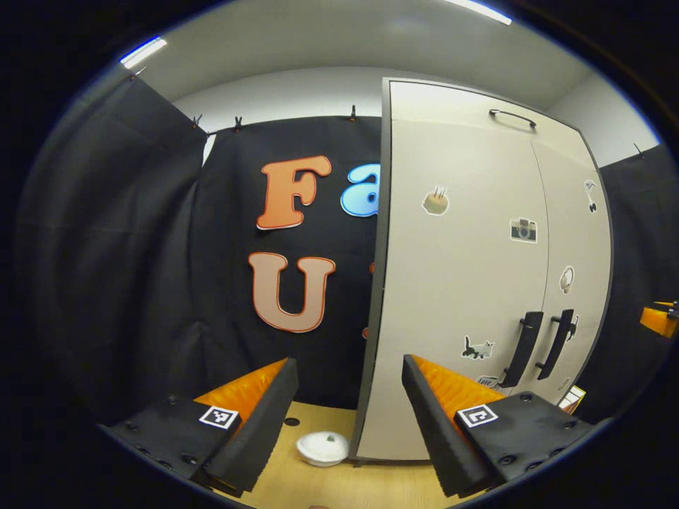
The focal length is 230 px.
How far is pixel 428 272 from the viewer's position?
0.996 feet

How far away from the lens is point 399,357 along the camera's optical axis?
30.6cm

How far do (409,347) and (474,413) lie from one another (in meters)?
0.266

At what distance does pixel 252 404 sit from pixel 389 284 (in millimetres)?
262

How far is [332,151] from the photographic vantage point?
0.807m

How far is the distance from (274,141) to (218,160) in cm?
30.1

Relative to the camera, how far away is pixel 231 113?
963mm

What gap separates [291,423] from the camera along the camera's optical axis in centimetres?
65.8

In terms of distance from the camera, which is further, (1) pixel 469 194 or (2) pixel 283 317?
(2) pixel 283 317

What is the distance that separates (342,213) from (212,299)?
65.7 centimetres

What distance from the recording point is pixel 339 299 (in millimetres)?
764

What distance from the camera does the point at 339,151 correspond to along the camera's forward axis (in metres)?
0.803

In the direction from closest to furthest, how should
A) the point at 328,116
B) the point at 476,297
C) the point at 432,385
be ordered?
the point at 432,385 → the point at 476,297 → the point at 328,116

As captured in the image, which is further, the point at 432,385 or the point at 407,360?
the point at 407,360

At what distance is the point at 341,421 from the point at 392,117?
1086 mm

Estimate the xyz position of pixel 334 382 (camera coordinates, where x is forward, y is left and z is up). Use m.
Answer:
(0.761, 0.024, -0.569)

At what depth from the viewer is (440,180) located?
0.305 meters

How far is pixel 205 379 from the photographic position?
75.8 cm

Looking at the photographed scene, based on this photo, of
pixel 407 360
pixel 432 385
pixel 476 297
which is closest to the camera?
pixel 432 385

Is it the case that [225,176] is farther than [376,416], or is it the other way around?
[225,176]

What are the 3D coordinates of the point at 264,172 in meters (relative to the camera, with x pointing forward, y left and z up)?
(0.839, 0.308, 0.384)

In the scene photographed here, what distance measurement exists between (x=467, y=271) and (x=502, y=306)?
92 millimetres

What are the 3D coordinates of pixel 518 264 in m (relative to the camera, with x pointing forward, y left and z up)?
(0.272, -0.277, -0.015)
